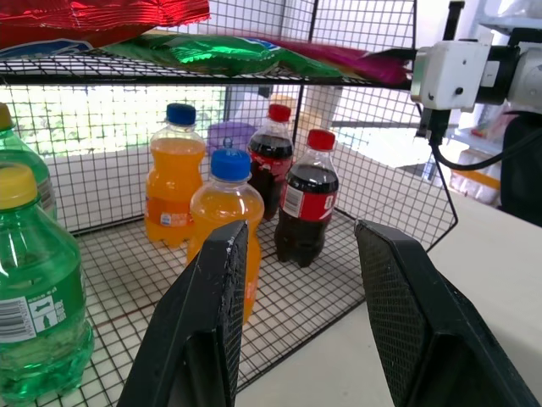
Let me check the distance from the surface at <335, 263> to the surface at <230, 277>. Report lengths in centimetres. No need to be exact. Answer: 33 centimetres
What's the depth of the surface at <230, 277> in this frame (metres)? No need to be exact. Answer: 0.07 metres
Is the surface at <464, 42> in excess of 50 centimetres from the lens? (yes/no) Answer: no
